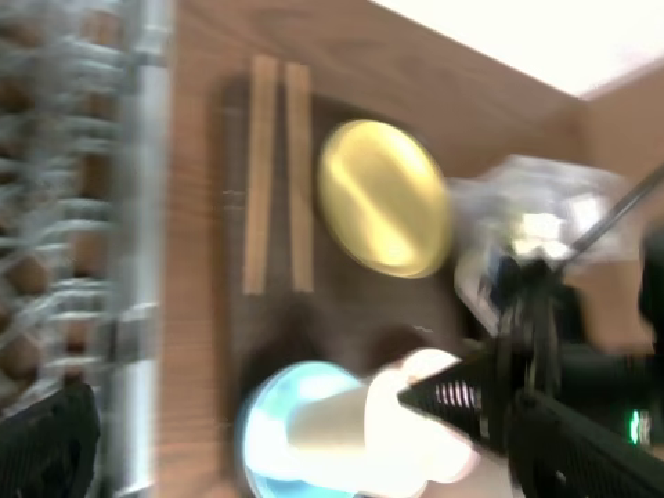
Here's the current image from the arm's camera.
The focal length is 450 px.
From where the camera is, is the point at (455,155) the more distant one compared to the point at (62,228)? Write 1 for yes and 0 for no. 1
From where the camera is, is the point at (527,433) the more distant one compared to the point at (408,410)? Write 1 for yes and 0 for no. 0
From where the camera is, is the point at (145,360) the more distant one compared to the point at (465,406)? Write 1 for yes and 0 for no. 0
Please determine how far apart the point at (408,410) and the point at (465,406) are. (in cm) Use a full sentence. The straight-line distance between the point at (408,410) and the point at (465,406) is 4.9 centimetres.
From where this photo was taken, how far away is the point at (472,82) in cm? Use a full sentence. Relative to the camera, the point at (472,82) sits at a depth of 74.4 centimetres.
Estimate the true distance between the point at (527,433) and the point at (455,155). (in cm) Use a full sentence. A string stretched from the point at (527,433) to the point at (455,155) would measure 61.1 centimetres.
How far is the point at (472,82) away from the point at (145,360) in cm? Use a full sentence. A straight line from the point at (472,82) to the point at (145,360) would be 68.6 centimetres long.
